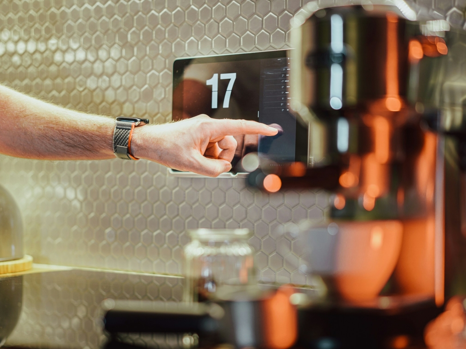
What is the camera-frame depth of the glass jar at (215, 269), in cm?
90.5
